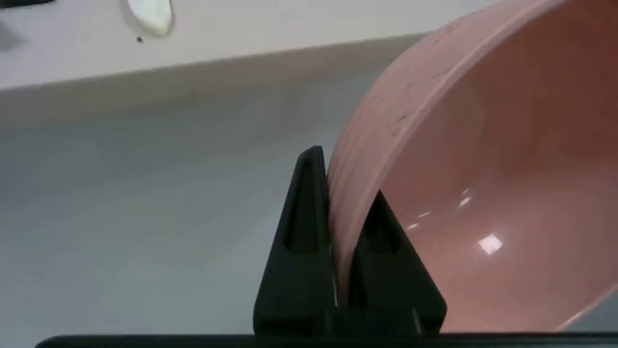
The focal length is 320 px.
closest to cam between point <491, 171> and point <58, 302>?
a) point <58, 302>
b) point <491, 171>
b

closest to cam between point <163, 70> and point <503, 318>?
a) point <503, 318>
b) point <163, 70>
a

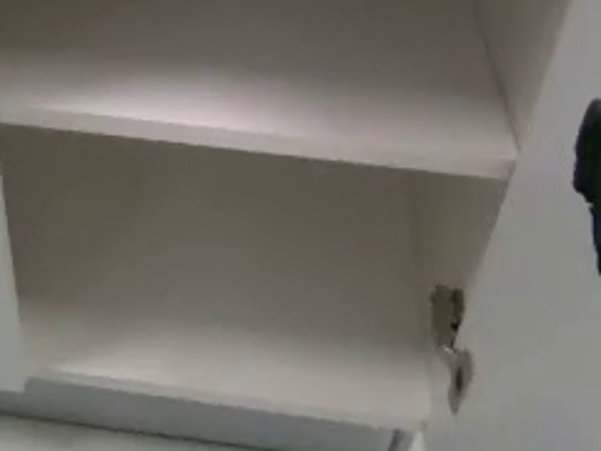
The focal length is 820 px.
closest to cam between point <191, 362> and point <457, 149>?
a) point <457, 149>
b) point <191, 362>
a

closest to cam between point <269, 119> and point <191, 434>?
a) point <191, 434>
b) point <269, 119>
b

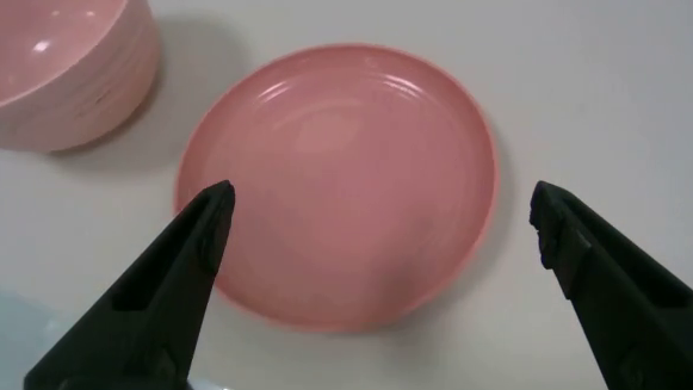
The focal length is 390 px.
closest to cam between point <227, 37> and point <502, 60>?
a) point <502, 60>
b) point <227, 37>
a

